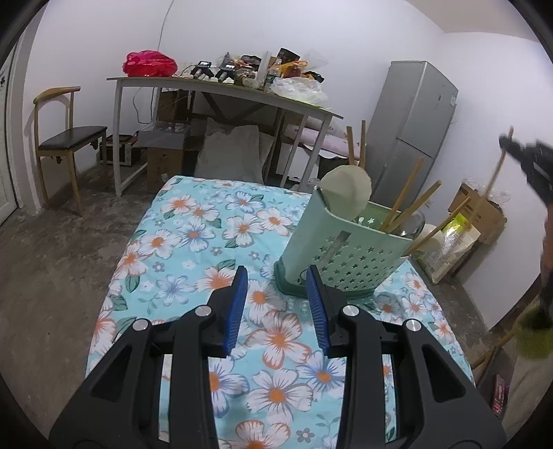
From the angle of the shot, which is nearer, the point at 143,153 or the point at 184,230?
the point at 184,230

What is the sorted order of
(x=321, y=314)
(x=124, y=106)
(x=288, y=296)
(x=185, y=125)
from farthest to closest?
1. (x=124, y=106)
2. (x=185, y=125)
3. (x=288, y=296)
4. (x=321, y=314)

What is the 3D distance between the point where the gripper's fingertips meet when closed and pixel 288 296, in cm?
15.6

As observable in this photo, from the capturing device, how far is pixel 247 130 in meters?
1.435

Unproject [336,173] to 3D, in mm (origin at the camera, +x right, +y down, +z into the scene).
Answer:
(65, -51, 227)

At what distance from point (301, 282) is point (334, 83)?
88.78 inches

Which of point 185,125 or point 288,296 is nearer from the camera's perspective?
point 288,296

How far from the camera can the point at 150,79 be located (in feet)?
2.299

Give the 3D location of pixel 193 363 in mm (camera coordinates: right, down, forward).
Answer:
(-25, 43, 50)

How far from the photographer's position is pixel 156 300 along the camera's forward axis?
0.207 m

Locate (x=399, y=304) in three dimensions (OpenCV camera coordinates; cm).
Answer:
(22.0, 15.2, 31.6)

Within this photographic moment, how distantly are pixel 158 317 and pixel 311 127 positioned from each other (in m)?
2.051

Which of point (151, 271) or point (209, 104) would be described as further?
point (209, 104)

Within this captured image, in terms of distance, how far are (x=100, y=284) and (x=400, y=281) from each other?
99.0 centimetres

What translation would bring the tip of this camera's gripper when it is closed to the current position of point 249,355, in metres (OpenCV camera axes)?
(-0.030, 0.109, 0.060)

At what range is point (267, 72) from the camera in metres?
1.090

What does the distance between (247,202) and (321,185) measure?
0.211 metres

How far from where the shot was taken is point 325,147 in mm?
1845

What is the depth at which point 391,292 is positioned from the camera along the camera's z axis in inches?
13.30

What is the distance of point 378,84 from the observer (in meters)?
1.845

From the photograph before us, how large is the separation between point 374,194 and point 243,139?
137.2cm

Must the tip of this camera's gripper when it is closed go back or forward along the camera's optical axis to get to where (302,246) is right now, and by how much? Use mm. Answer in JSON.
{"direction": "forward", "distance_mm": 115}

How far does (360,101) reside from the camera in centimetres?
196.8

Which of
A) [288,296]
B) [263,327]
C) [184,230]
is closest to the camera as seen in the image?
[263,327]

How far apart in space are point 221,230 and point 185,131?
1.047 meters

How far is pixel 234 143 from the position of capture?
1371mm

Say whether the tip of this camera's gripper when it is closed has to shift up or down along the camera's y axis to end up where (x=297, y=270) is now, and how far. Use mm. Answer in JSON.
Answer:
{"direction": "down", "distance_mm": 29}
